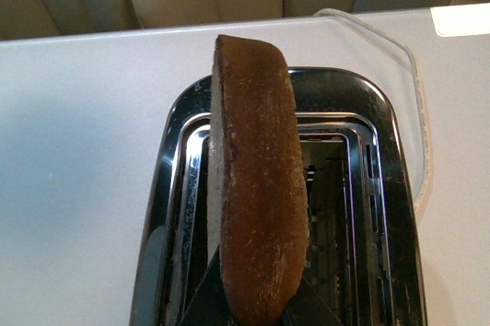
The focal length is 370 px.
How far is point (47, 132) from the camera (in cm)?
51.3
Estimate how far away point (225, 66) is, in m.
0.089
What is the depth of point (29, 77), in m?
0.568
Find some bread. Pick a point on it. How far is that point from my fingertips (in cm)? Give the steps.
Where the fingertips would meet: at (246, 248), depth ≈ 10.0 cm
Bread: at (258, 206), depth ≈ 7.2 cm
Ahead = object depth − fingertip depth = 7.2 − 10.0 = -2.8 cm
Right of the fingertips ≈ 0.0 cm
Down from the fingertips ≈ -1.4 cm
Straight-line distance = √(ahead² + right² + down²) = √((-2.8)² + 0.0² + (-1.4)²) = 3.1 cm
